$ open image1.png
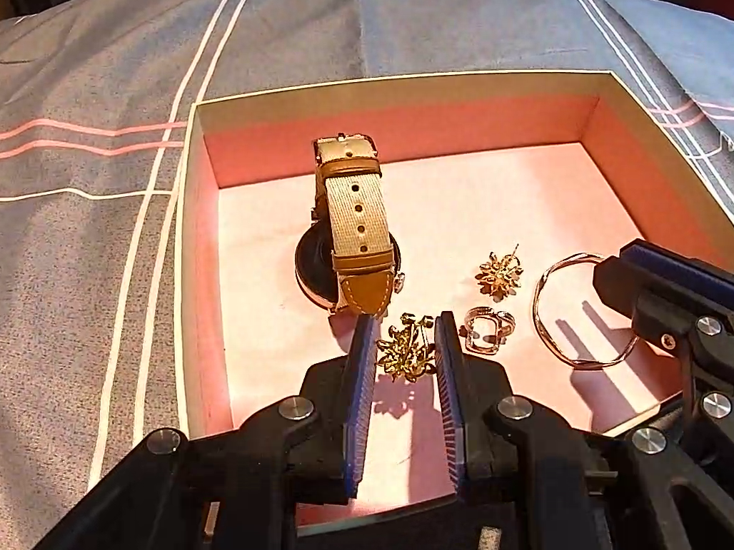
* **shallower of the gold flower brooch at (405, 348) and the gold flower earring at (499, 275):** gold flower brooch
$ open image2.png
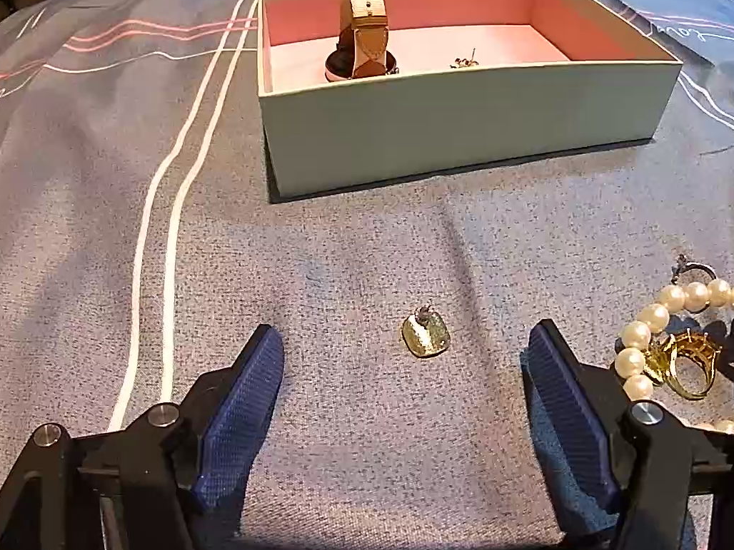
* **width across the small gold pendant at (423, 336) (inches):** 0.6
